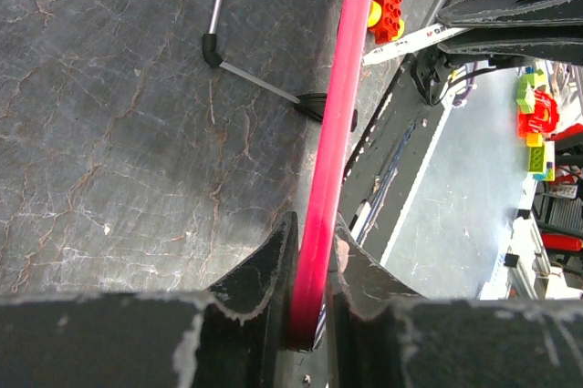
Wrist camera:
- you're the gripper. is the pink strip less than 4 cm from your fingertips? Answer yes or no.
- No
